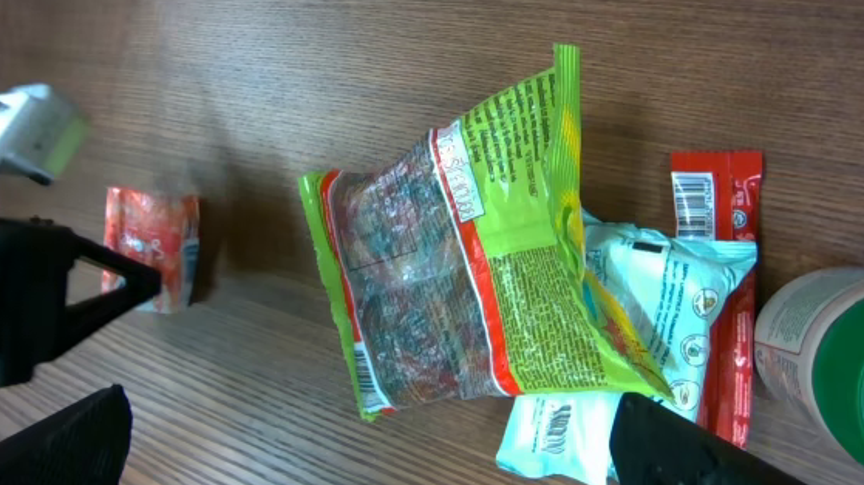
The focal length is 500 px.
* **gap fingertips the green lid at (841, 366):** 15.2 cm
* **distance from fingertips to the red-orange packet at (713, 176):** 20.4 cm
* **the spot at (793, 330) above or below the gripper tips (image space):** Above
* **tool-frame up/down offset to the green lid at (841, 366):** Down: 2.8 cm
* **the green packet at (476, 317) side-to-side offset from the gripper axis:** Right: 4.6 cm
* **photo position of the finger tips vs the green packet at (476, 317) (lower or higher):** Lower
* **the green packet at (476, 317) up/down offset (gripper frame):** Down: 5.4 cm
